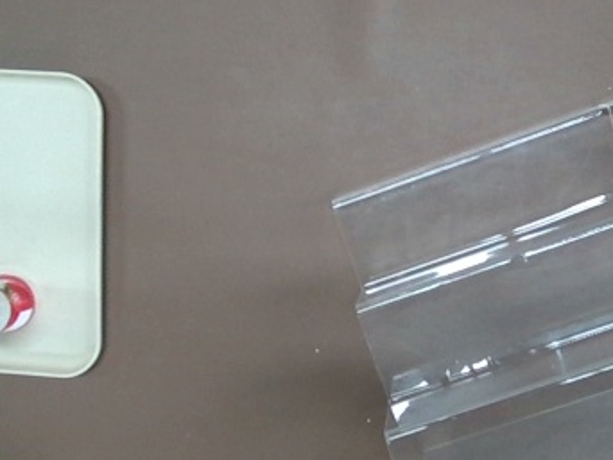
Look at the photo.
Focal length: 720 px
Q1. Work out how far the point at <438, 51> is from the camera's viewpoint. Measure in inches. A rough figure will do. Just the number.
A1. 22

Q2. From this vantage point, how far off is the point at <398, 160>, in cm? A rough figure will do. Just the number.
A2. 57

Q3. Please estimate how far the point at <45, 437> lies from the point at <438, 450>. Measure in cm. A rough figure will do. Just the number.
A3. 35

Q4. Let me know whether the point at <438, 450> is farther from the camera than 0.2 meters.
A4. Yes.

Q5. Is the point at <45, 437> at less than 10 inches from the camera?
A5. No.

